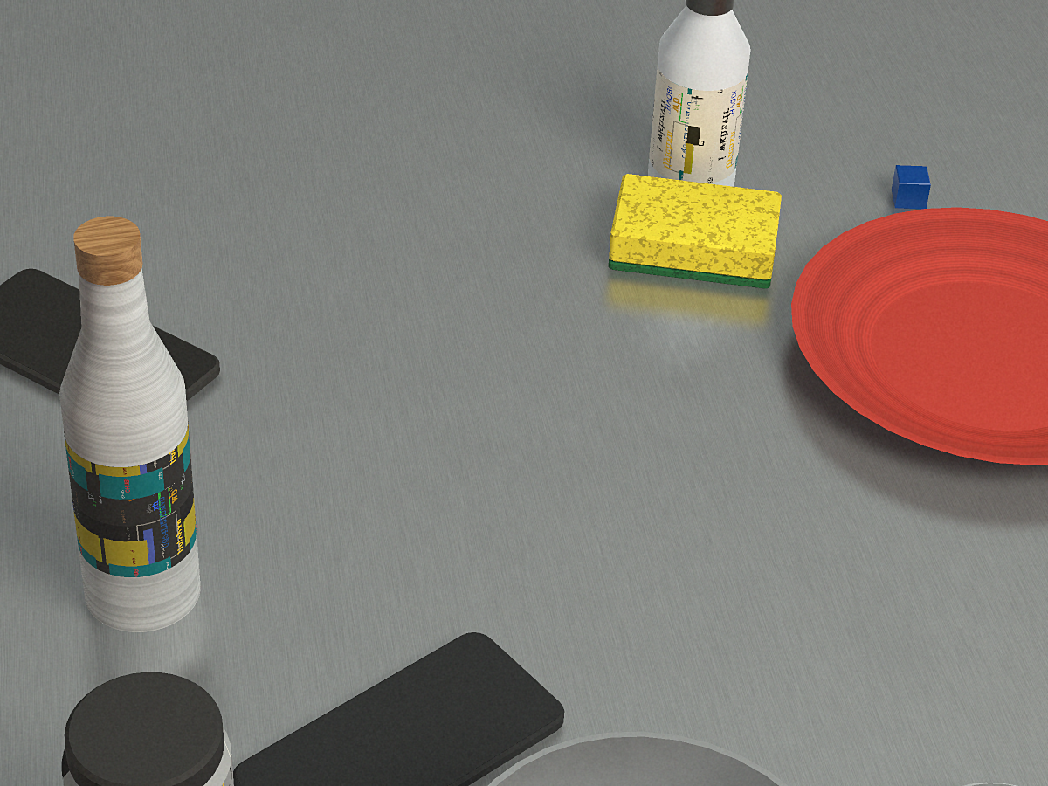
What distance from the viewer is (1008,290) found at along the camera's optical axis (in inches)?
55.44

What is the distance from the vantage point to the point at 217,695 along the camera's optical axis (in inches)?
44.88

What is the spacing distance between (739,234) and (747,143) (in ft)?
0.474

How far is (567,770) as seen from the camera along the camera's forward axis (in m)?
1.010

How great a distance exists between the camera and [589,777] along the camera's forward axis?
1019mm

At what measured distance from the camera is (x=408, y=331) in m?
1.362

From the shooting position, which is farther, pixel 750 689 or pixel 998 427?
pixel 998 427

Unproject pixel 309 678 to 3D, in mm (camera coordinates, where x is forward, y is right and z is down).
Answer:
(1151, -108, 144)

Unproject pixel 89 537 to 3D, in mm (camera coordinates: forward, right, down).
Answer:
(1135, -216, 72)

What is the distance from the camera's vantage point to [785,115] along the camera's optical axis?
155.2 cm

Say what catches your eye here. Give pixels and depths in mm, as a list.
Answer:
- cube (911, 187): 1464 mm
- phone (418, 726): 1119 mm

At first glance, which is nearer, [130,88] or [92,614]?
[92,614]

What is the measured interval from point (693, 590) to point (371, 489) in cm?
18.8

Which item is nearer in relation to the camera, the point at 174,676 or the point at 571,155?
the point at 174,676

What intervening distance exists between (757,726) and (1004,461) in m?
0.230

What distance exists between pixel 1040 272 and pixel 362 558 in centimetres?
48.0

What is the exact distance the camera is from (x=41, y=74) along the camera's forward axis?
5.102 feet

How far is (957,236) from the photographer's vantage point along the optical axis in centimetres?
142.8
